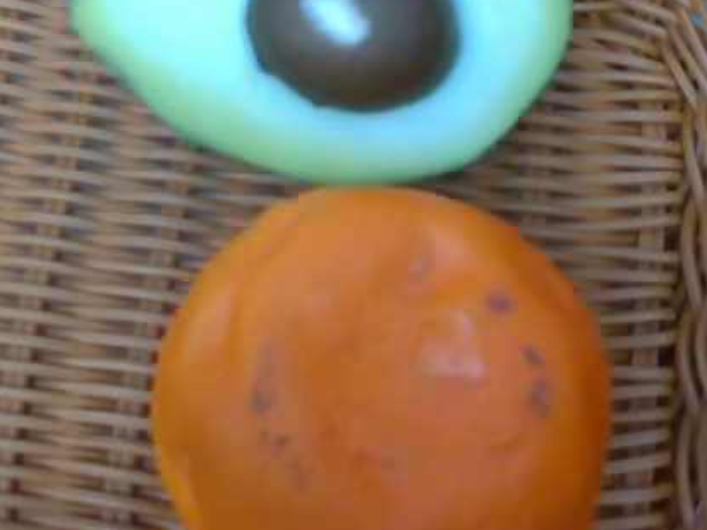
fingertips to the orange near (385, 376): 0.033 metres.
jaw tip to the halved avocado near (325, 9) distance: 0.079 metres.
